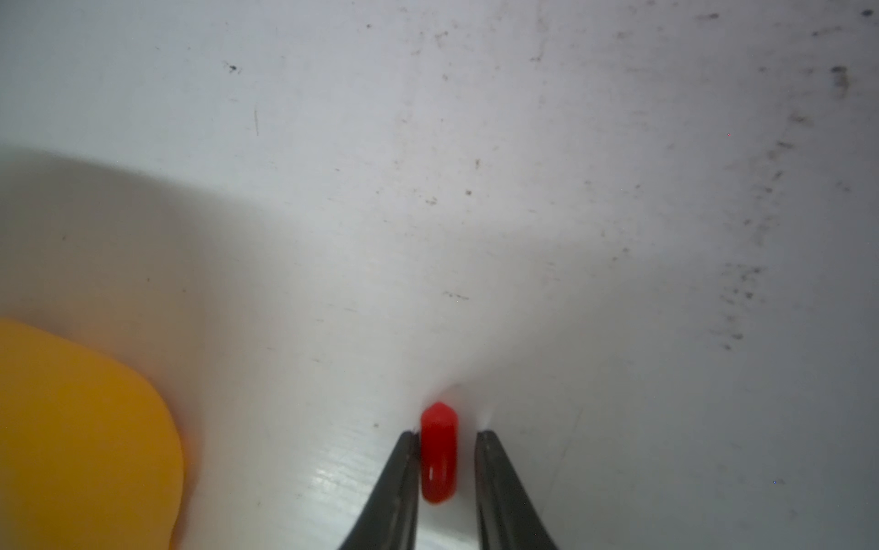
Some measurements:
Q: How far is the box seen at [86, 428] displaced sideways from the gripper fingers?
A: Something like 10.3 cm left.
